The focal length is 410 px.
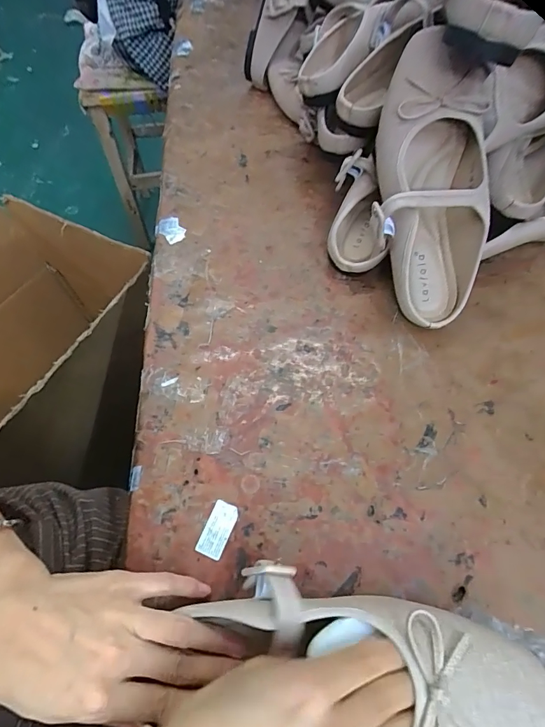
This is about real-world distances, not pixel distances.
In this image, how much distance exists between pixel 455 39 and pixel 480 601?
0.403m

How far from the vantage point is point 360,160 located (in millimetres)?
404

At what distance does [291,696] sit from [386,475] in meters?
0.174

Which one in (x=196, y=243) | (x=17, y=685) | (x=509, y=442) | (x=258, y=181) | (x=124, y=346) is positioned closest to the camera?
(x=17, y=685)

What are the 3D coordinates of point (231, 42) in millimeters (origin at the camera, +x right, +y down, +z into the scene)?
(-70, -544, 687)

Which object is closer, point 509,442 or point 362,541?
point 362,541

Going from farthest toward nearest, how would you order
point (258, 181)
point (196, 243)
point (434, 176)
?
point (258, 181), point (196, 243), point (434, 176)

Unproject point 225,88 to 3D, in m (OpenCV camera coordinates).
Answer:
(-0.074, -0.435, 0.641)

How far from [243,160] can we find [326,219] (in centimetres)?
15.9

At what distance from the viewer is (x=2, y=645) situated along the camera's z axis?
223 mm

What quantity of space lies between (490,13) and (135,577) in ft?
1.420

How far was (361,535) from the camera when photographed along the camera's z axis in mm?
309

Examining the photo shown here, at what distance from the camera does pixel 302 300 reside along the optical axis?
42.2 cm

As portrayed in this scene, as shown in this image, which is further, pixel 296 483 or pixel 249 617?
pixel 296 483

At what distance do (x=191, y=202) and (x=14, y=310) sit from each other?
744 mm

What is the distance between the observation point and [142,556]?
1.007ft

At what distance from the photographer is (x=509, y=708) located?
0.714 ft

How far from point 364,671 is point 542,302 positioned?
371 mm

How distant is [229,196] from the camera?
1.692 feet

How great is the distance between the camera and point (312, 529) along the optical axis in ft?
1.023

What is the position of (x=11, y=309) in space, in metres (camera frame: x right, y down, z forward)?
(-0.646, -0.133, 1.003)

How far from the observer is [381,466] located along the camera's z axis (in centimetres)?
33.5

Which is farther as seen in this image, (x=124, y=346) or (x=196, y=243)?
(x=124, y=346)
